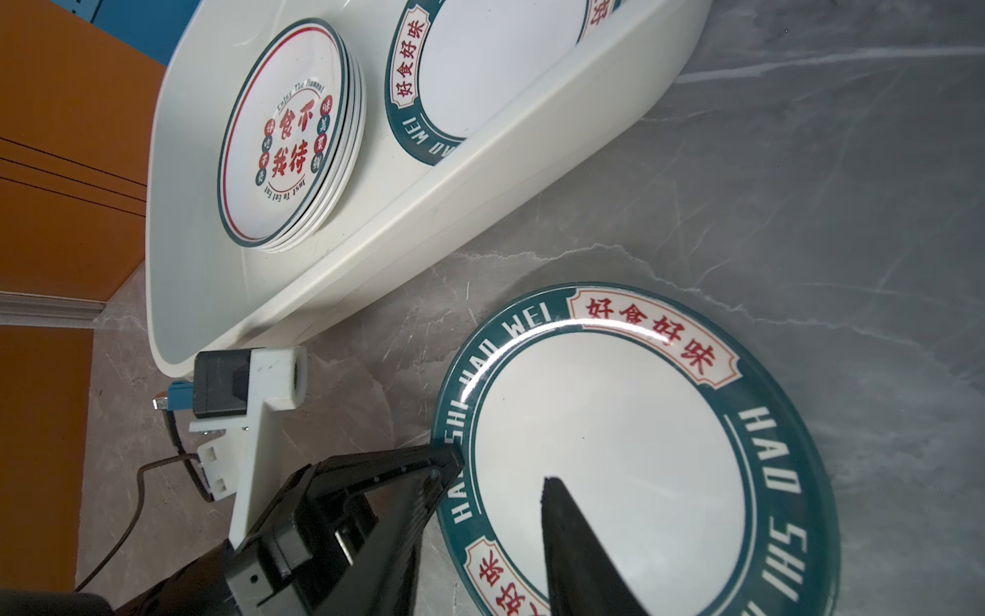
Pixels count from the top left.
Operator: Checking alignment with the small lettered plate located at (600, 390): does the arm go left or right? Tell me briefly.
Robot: Measured against the claw, the small lettered plate located at (600, 390) lies right.
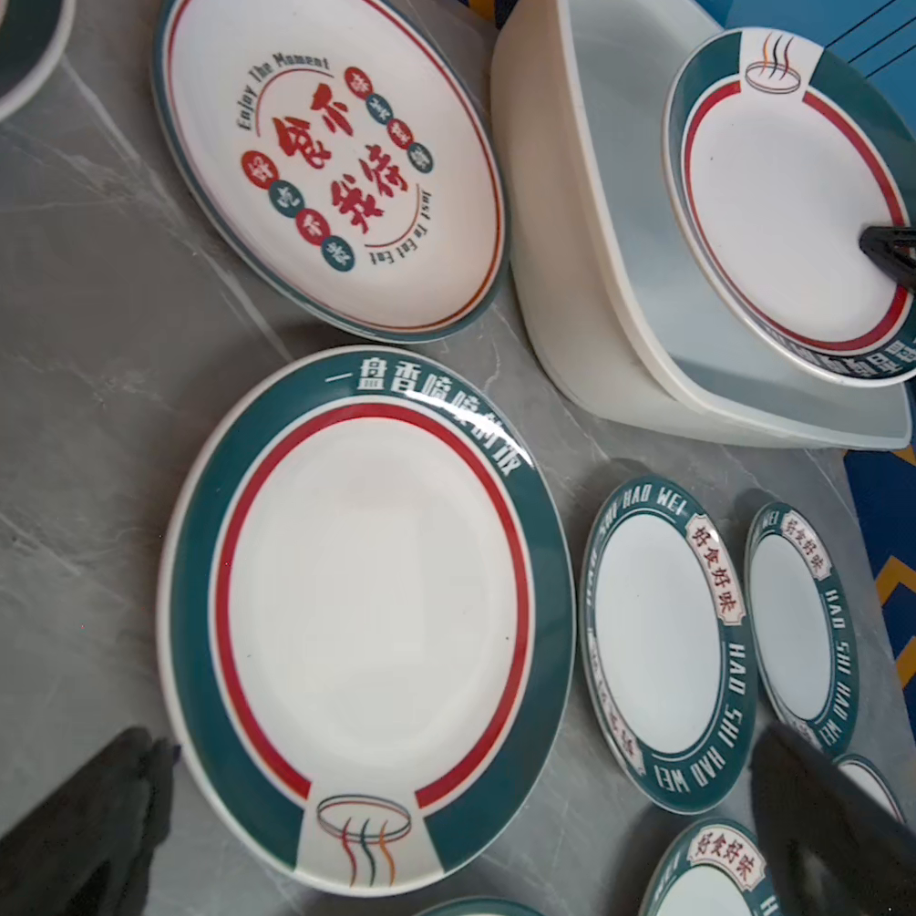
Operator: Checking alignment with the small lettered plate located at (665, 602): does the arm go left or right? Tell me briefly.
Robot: Measured against the claw, the small lettered plate located at (665, 602) lies right.
